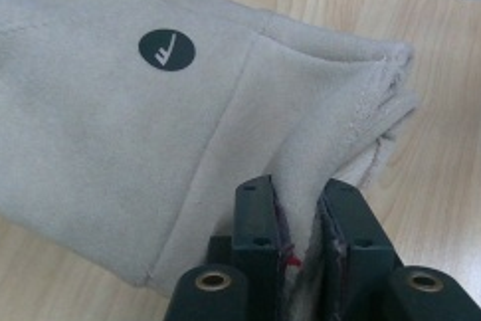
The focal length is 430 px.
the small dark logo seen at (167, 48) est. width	2.2 cm
